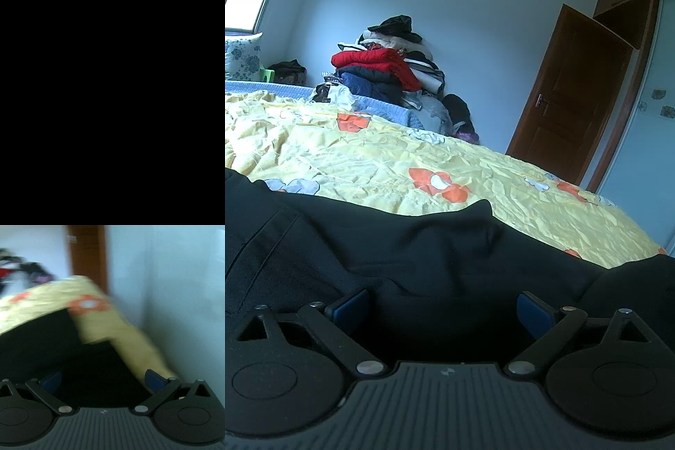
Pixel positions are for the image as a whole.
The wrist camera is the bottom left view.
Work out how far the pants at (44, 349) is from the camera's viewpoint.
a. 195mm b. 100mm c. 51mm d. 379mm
a
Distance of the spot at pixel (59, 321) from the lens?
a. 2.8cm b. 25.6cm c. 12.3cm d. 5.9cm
b
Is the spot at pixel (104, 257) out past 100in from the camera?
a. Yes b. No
b
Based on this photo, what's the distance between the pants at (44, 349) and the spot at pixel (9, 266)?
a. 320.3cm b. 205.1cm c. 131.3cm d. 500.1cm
b
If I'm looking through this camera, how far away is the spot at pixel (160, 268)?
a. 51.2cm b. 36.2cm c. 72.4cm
a
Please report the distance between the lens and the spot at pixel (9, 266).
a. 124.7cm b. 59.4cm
a
